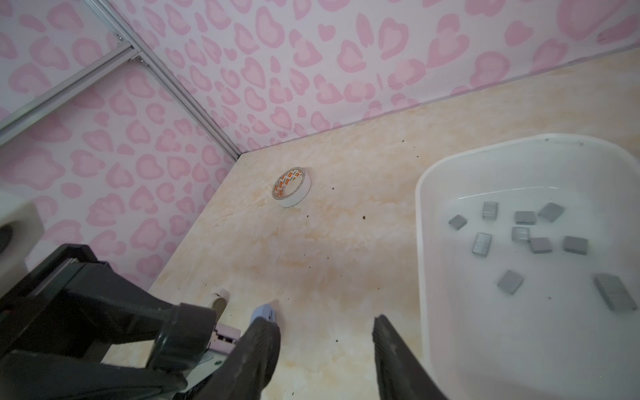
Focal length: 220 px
**Which one is more in the foreground, the point at (578, 377) or the point at (348, 27)?**
The point at (578, 377)

**how far away is the staples at pixel (540, 245) from the camera in this shot
A rough figure will do.**
22cm

**Tell me how far it is between the staples at pixel (540, 245) and the white tray at pixel (420, 194). A rough figure will do.**
12cm

**please estimate depth for the white tray at pixel (420, 194)
A rough figure will do.**
26cm

**depth of the point at (202, 249)
A rough figure will do.**
56cm

**What's the distance between the point at (578, 377) and the point at (79, 183)? A rough figure will do.**
89cm

